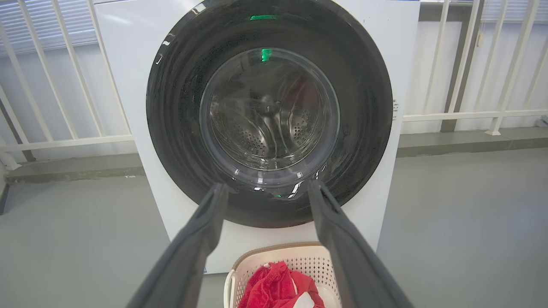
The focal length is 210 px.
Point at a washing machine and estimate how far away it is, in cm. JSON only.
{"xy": [263, 81], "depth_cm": 42.2}
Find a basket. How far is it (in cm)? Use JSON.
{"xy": [305, 256], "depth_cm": 54.2}
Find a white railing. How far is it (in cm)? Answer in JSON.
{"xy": [75, 141], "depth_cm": 126.1}
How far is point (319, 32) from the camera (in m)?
0.34
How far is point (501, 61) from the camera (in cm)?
120.1
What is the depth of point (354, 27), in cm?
33.2
